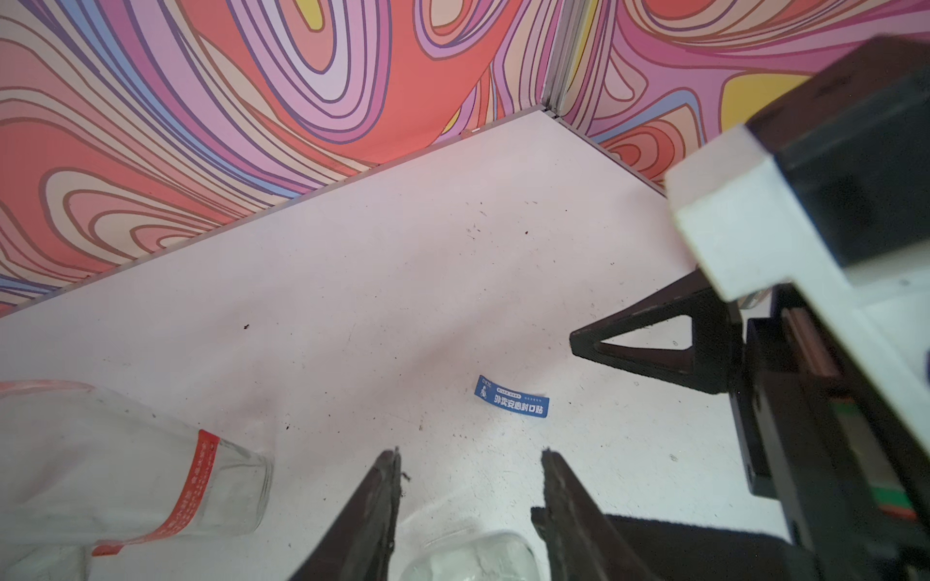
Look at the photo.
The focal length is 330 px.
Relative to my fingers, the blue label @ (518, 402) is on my right.
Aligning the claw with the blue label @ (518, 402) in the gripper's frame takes 53 mm right and 165 mm down.
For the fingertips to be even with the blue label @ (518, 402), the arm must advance 187 mm.
